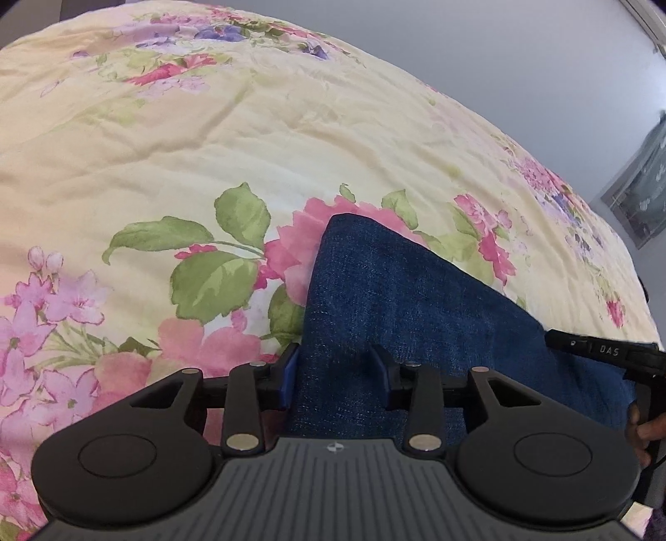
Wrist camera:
Prompt: Which of the pants at x=416, y=325 and pixel x=187, y=289 is at the greater distance from the camera?
Response: the pants at x=416, y=325

Prompt: Which is closer to where the photo was taken from, pixel x=246, y=230 or the bedspread at x=249, y=137?
Response: pixel x=246, y=230

Prompt: Give the depth of pixel x=327, y=157 relative to the camera.
Response: 263 millimeters

Prompt: Pixel x=251, y=299 vs pixel x=482, y=448: how much deeper into the scene is the first?
Response: 104 millimeters

Prompt: Guess how far pixel x=234, y=222 is from the lens.
Response: 183 millimeters

